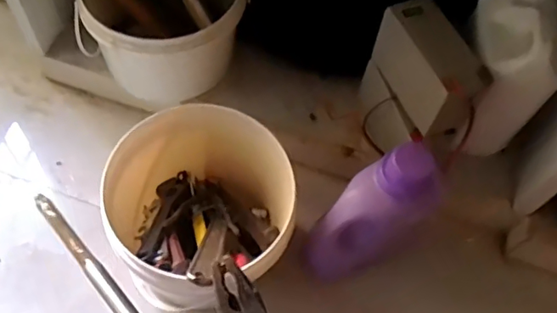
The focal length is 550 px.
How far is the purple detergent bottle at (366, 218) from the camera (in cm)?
67.1
